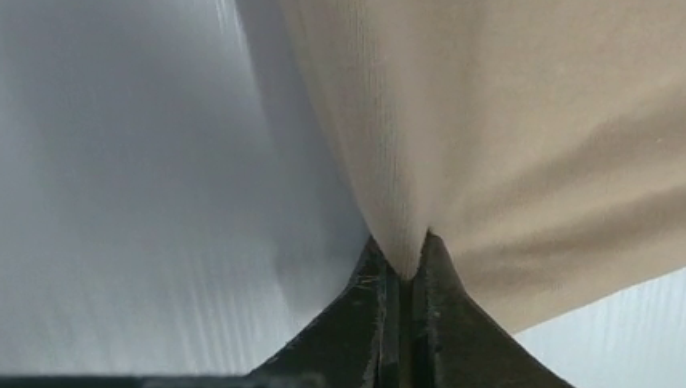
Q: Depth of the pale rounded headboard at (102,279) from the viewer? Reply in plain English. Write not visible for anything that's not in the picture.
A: not visible
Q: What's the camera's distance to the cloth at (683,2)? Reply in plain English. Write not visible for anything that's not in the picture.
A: From where the picture was taken, the cloth at (683,2) is about 13.9 cm away.
